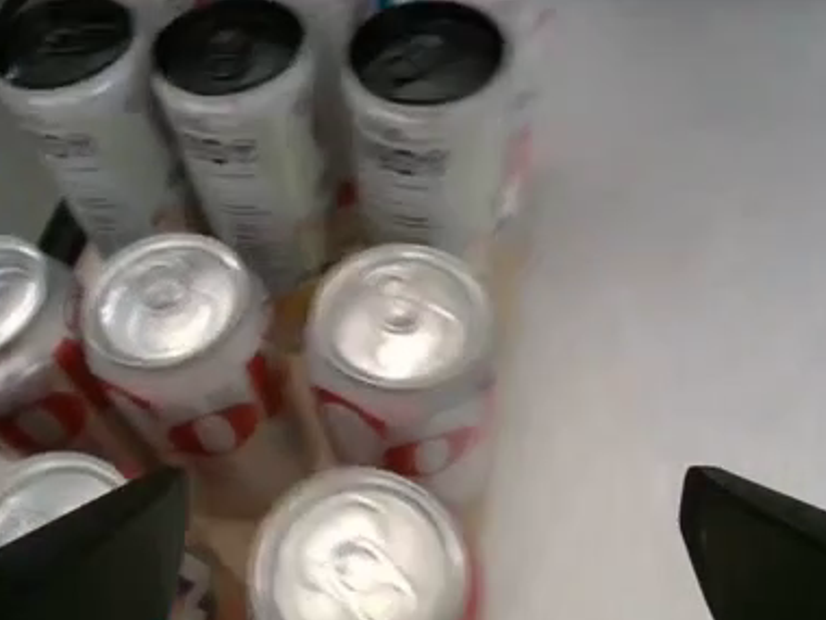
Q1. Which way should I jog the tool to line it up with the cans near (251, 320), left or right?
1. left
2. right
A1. 1

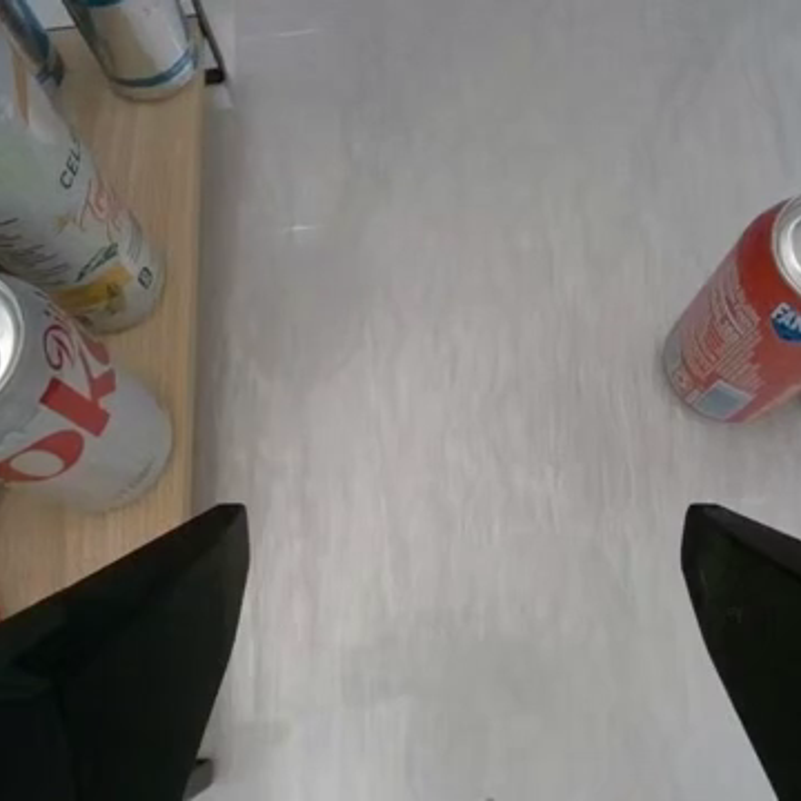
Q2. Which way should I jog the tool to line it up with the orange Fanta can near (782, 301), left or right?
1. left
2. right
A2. 2

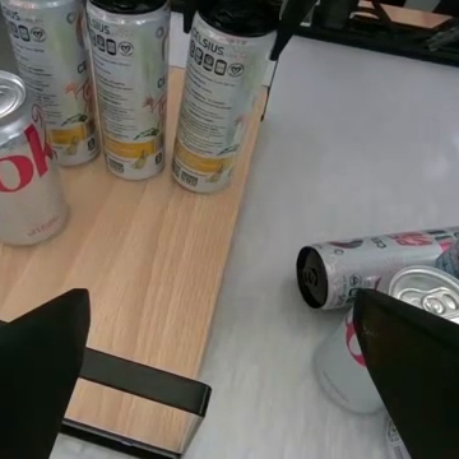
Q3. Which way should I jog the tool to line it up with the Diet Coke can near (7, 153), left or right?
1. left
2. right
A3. 1

